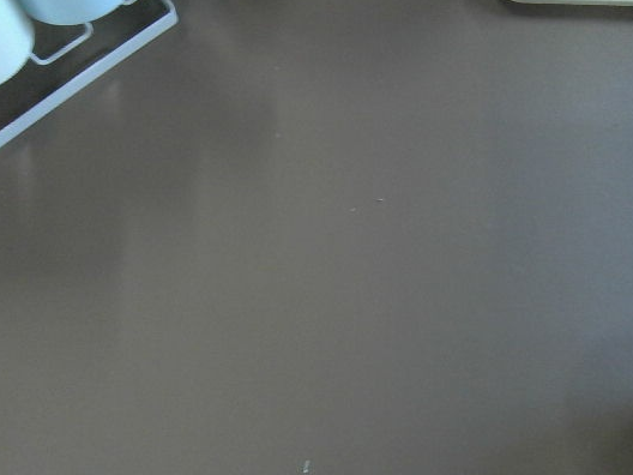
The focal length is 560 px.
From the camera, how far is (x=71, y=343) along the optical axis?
376 millimetres

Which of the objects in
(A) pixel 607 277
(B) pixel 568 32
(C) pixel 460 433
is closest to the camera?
(C) pixel 460 433

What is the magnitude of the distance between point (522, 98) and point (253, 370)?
284 millimetres

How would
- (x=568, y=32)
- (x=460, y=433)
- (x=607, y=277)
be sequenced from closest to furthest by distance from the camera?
(x=460, y=433) → (x=607, y=277) → (x=568, y=32)

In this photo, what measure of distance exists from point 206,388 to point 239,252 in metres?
0.095

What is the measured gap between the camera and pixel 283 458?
372 millimetres

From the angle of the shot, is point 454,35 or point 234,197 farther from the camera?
point 454,35

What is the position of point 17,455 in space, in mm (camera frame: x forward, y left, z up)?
(362, 194, -141)

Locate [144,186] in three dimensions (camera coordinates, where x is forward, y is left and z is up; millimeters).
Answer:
(396, 120, 35)

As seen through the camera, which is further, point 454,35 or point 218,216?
point 454,35

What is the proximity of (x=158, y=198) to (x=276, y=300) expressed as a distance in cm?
10.9

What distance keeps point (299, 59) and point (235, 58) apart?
0.152 feet

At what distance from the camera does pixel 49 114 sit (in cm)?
40.0

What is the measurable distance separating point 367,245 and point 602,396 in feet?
0.662

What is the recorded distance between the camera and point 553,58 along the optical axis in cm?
43.2

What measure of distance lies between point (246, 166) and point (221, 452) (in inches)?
7.79

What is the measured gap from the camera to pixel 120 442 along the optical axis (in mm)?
367

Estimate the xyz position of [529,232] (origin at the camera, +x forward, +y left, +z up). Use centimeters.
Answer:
(40.8, -15.7, 0.4)

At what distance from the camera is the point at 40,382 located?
37.0 centimetres

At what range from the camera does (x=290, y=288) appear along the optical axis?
1.282 feet

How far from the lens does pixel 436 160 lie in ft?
1.354

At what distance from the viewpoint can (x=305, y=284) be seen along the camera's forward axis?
39.2 cm
